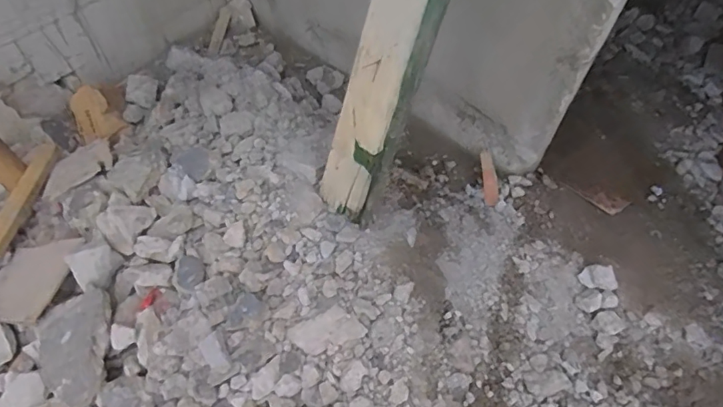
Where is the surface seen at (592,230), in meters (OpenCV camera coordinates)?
(0.721, 0.084, 1.562)

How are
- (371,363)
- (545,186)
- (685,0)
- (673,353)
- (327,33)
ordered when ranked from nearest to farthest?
(371,363) → (673,353) → (545,186) → (327,33) → (685,0)

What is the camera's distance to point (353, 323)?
1145 mm

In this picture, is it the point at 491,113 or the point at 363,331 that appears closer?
the point at 363,331

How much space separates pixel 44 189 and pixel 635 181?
6.052 ft

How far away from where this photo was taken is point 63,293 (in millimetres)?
1365

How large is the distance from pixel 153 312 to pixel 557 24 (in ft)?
3.916

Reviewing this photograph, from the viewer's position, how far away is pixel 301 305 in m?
1.188

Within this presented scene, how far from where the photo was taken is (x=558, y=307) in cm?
141.0

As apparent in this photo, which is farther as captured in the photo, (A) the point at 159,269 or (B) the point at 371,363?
(A) the point at 159,269

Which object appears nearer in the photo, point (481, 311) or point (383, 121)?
point (383, 121)

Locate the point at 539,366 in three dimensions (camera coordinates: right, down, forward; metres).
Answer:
(0.457, 0.420, 1.288)

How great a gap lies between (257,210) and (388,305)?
42.9cm

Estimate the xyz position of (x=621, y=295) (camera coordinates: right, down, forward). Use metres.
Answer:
(0.749, 0.264, 1.443)

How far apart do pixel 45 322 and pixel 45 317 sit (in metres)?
0.019

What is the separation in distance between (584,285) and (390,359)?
0.683m

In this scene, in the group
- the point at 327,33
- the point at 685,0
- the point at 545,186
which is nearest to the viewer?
the point at 545,186

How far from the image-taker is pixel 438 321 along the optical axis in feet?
3.999

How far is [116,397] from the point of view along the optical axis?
3.823 feet

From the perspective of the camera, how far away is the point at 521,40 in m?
1.263

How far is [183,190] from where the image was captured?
141.2 cm

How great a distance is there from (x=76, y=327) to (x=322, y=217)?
0.646 metres

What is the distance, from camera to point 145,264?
1.271m
